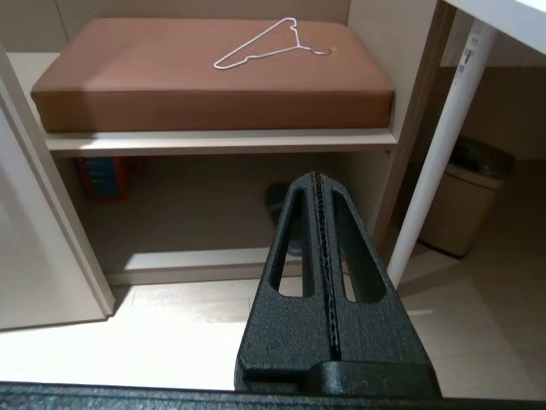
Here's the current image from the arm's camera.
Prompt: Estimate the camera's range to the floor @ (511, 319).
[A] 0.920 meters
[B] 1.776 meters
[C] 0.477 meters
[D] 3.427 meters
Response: [A]

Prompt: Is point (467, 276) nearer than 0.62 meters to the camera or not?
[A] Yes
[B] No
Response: [B]

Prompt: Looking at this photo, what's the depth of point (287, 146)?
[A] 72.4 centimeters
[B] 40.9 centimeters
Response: [A]

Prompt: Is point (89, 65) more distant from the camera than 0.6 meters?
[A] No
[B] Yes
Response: [B]

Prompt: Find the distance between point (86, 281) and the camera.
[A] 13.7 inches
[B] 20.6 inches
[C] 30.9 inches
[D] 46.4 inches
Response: [C]

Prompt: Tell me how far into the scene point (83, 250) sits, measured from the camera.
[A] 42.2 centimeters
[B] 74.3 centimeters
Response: [B]

